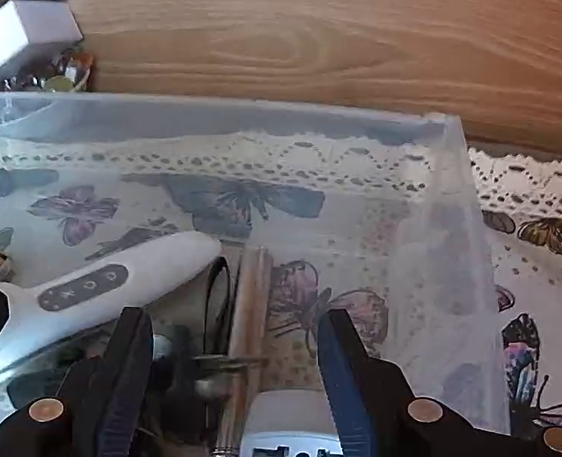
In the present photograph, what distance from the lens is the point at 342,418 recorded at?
0.304 ft

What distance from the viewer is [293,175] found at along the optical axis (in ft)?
0.881

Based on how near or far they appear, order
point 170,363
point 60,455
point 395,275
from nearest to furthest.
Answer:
point 60,455 → point 170,363 → point 395,275

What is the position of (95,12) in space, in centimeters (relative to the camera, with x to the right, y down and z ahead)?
(-13.5, -16.0, 29.8)

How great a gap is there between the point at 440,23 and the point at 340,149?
4.52 inches

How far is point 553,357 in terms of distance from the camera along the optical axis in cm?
17.8

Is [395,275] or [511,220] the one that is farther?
[511,220]

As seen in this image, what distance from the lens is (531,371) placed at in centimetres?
17.7

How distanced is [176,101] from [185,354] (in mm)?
111

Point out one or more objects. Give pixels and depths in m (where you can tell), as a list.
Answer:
- white box (15, 38): 0.242 m
- white plug adapter (294, 453): 0.120 m
- metal cylinder (245, 344): 0.182 m
- clear plastic bin (459, 193)

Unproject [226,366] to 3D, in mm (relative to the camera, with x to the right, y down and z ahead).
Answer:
(-20, 53, 174)

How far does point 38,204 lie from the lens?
25.6 centimetres

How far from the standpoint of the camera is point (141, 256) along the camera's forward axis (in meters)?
0.201

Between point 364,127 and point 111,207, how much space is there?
0.488 ft

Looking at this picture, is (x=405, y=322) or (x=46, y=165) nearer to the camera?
(x=405, y=322)

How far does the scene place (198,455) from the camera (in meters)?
0.153

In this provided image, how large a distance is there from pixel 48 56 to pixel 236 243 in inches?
7.59

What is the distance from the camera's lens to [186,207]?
0.253 m
